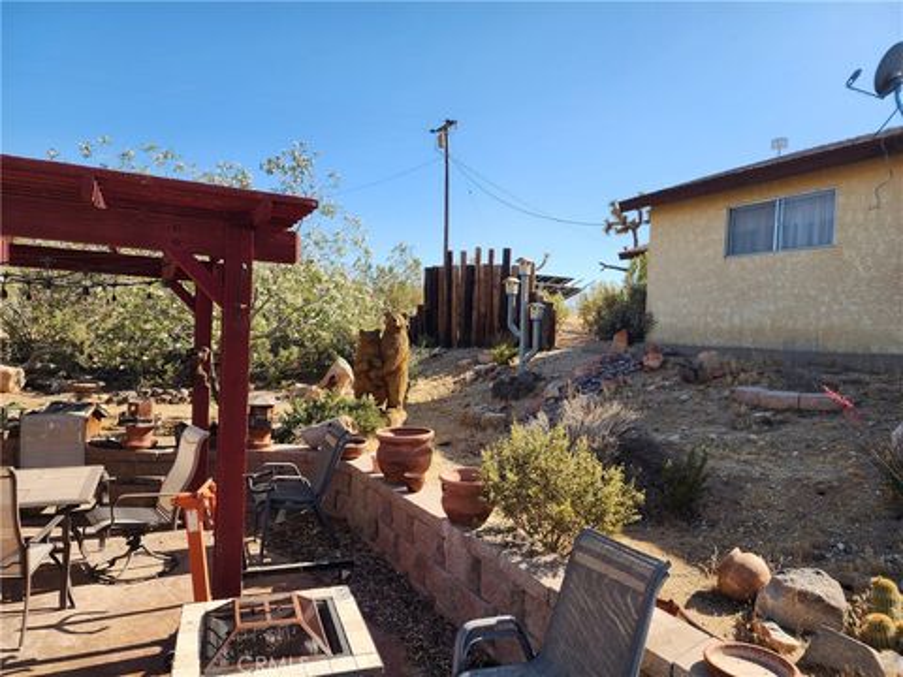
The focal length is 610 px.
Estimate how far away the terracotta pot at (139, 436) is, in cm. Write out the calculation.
Edge pixels: (123, 440), (155, 440)
Actual size: about 31.4 cm
Size in the image = 155 - 123 = 32 px
Depth = focal length * actual size / size in the image = 610 * 31.4 / 32 = 598.6 cm
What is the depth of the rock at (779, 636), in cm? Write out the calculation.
Edge pixels: (753, 621), (794, 652)
Actual size: about 23.7 cm
Size in the image = sqrt((794 - 753)^2 + (652 - 621)^2) = 51 px
Depth = focal length * actual size / size in the image = 610 * 23.7 / 51 = 283.5 cm
